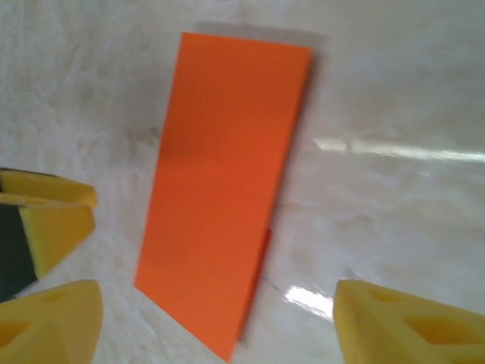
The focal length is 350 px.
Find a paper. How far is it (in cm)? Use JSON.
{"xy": [226, 189], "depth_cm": 21.2}
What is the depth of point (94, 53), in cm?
33.1
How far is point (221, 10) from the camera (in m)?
0.217
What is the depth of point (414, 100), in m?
0.145
